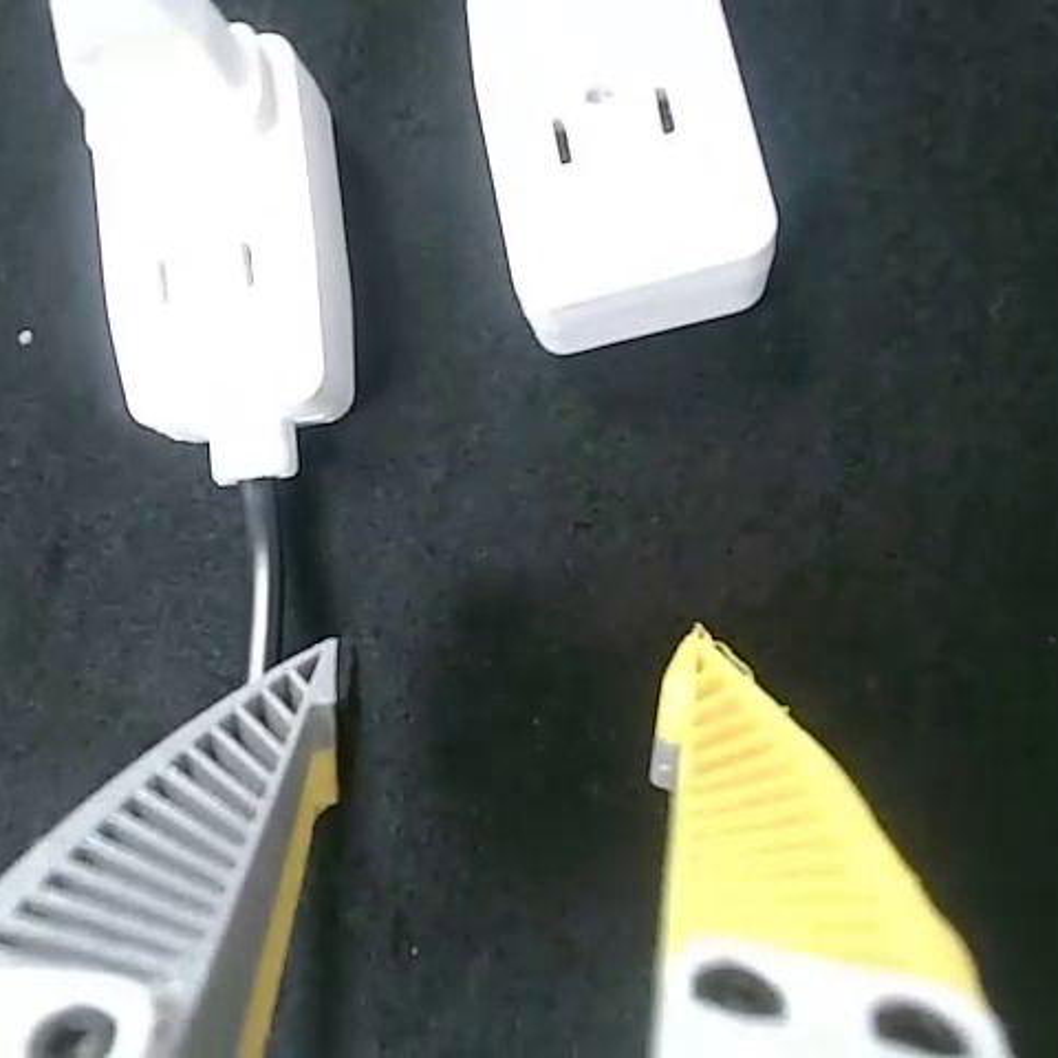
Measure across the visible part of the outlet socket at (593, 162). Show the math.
Real size: about 3.0 cm
Edge pixels: (492, 183), (754, 131)
Size in the image = sqrt((754 - 492)^2 + (183 - 131)^2) = 267 px
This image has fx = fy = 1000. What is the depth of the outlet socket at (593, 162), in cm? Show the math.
Depth = focal length * real size / size in the image = 1000 * 3.0 / 267 = 11.2 cm
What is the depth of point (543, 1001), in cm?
13.1
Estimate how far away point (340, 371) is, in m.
0.130
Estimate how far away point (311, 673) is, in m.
0.122
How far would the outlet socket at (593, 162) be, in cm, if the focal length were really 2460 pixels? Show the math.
Depth = focal length * real size / size in the image = 2460 * 3.0 / 267 = 27.6 cm
